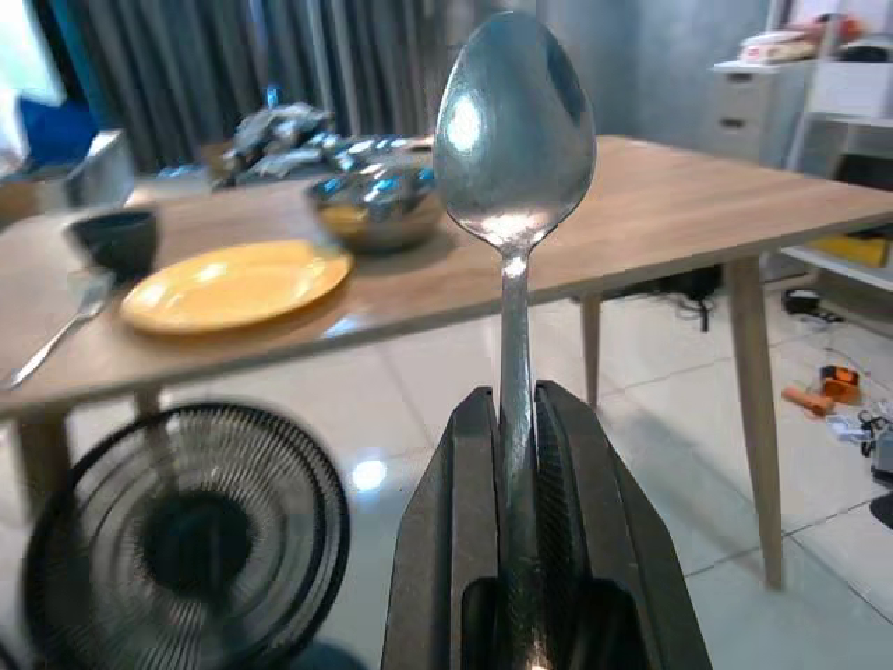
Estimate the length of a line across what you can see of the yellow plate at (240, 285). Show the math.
Physical size: about 20.3 cm
Edges: (120, 310), (352, 263)
Size in the image = sqrt((352 - 120)^2 + (310 - 263)^2) = 237 px
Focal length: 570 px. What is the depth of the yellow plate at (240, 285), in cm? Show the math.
Distance = focal length * physical size / size in the image = 570 * 20.3 / 237 = 48.8 cm
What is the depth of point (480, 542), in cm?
7.0
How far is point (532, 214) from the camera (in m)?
0.136
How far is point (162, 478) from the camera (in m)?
0.547
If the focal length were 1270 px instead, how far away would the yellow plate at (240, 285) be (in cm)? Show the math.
Distance = focal length * physical size / size in the image = 1270 * 20.3 / 237 = 108.8 cm
